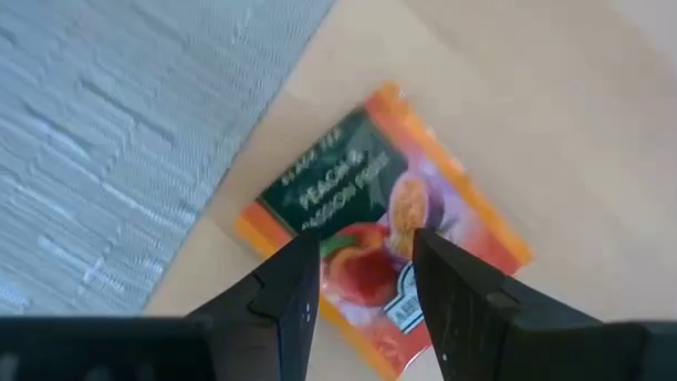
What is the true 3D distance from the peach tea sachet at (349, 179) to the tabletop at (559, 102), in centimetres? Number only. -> 7.4
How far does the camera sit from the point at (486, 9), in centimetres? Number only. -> 11.3
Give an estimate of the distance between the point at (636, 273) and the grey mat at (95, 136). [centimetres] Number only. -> 18.6
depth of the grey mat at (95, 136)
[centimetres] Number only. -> 11.1
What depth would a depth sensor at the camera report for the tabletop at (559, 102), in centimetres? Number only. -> 11.6
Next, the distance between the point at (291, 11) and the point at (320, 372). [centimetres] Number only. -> 11.8
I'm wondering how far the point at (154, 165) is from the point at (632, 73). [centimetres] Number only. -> 15.8
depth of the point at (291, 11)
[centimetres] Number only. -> 11.0
